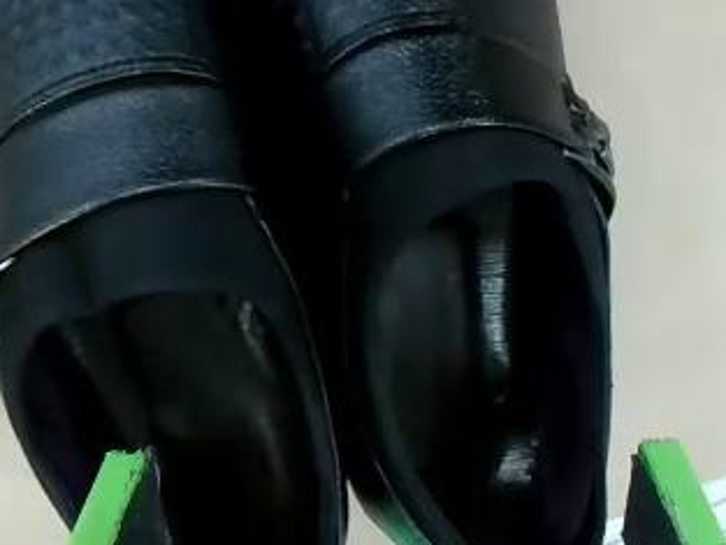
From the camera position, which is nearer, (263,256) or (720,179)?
(263,256)

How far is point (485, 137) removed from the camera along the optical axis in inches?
6.04

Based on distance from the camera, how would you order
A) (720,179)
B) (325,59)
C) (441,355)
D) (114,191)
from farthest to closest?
1. (720,179)
2. (441,355)
3. (325,59)
4. (114,191)

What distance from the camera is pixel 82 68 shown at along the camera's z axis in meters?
0.151

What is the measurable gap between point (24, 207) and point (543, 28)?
0.390 feet

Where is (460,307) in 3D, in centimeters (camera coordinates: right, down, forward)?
(2.1, 0.8, 18.2)

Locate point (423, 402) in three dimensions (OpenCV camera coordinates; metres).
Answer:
(0.013, 0.029, 0.185)

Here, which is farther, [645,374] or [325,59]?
[645,374]

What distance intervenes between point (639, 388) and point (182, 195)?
21.5 centimetres

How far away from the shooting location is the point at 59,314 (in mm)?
142

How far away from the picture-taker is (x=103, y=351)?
0.506 ft

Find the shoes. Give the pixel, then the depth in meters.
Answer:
(404, 61), 0.158 meters

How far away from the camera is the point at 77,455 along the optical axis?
165 millimetres

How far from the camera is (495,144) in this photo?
15.3cm

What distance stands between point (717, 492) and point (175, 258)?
486 mm

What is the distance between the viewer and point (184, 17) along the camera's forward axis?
0.525 ft

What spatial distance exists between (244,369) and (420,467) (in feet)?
0.164

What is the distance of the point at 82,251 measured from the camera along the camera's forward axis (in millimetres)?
141
